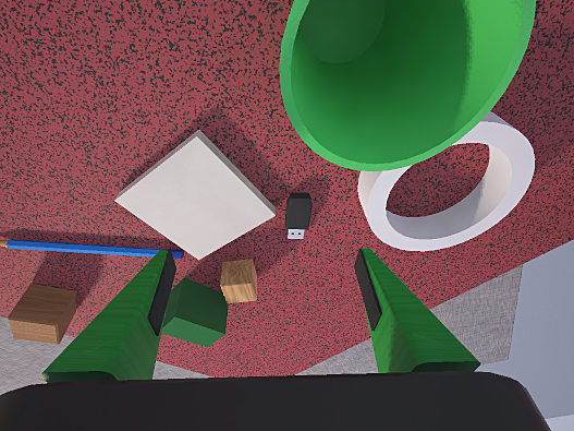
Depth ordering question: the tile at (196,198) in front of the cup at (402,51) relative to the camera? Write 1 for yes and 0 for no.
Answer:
0
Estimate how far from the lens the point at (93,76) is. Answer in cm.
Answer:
15.9 cm.
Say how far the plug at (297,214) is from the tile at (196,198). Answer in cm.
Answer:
7.0 cm.
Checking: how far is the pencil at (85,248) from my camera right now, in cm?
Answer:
23.2 cm.
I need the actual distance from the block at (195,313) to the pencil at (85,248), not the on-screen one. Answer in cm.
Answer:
10.0 cm.
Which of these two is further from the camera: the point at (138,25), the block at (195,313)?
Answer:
The block at (195,313).
